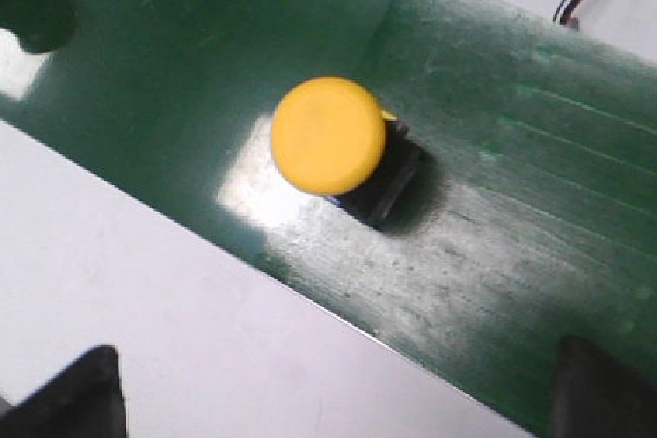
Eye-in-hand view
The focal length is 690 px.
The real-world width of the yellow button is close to 4 centimetres.
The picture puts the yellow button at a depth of 21 centimetres.
